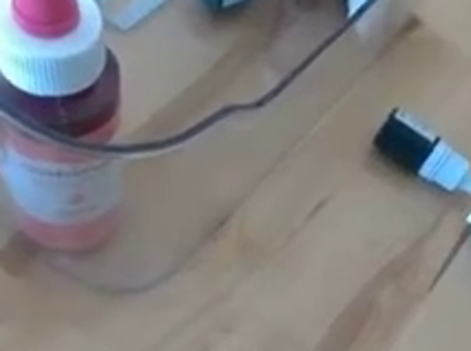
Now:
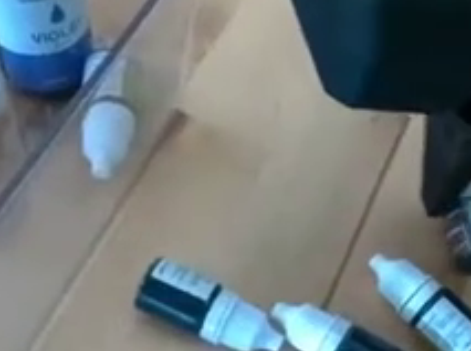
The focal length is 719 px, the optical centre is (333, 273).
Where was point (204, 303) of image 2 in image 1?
[430, 146]
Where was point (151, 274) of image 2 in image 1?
[394, 116]
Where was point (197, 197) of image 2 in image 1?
[422, 79]
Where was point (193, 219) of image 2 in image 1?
[417, 93]
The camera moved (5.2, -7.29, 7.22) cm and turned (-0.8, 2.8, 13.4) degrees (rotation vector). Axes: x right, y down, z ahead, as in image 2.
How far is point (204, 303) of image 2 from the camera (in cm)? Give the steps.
Same point in image 1: (430, 146)
Lens distortion: small
With the camera's turn undone = (430, 146) rotated by (0.8, -2.8, -13.4) degrees = (362, 121)
Shift in y = 121 − 303 = -182 px
Pixels from centre = 121 − 273 = -152 px
Depth = (focal length × move down − pixels from centre × move ahead) ÷ shift = (719 × (-7.29) − (-152) × 7.22) ÷ (-182) = (-5241.51 − (-1097.44)) ÷ (-182) = -4144.07 ÷ (-182) = 22.8 cm
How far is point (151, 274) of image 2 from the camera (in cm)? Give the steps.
Same point in image 1: (394, 116)
Lens distortion: small
With the camera's turn undone = (394, 116) rotated by (0.8, -2.8, -13.4) degrees = (320, 100)
Shift in y = 100 − 274 = -174 px
Pixels from centre = 100 − 273 = -173 px
Depth = (focal length × move down − pixels from centre × move ahead) ÷ shift = (719 × (-7.29) − (-173) × 7.22) ÷ (-174) = (-5241.51 − (-1249.06)) ÷ (-174) = -3992.45 ÷ (-174) = 22.9 cm
